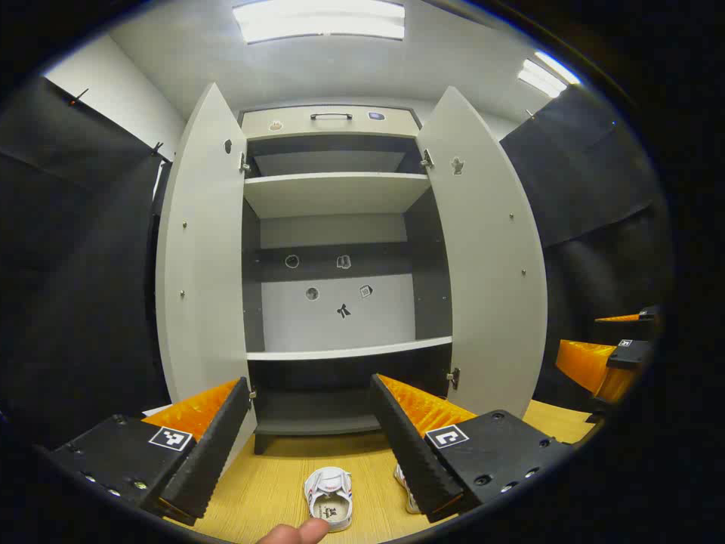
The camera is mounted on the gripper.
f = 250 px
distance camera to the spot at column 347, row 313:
0.719 metres
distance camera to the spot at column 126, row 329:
0.529 metres
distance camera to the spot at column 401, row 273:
0.766 metres
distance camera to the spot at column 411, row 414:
0.098 metres
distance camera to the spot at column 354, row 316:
0.723 metres
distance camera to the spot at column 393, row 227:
0.776 metres
